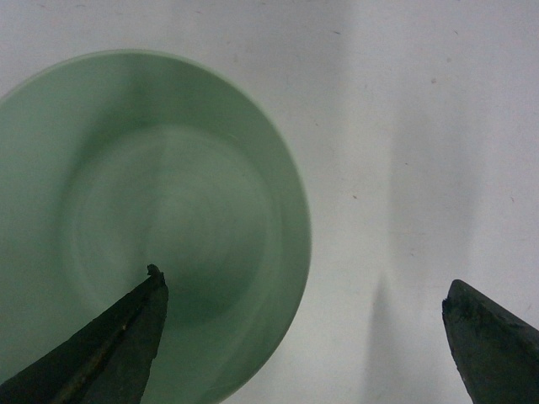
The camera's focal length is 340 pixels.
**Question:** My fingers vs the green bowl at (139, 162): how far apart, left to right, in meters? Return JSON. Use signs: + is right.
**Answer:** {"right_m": -0.068}

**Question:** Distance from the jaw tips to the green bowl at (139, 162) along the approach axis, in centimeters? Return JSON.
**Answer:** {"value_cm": 5.8}

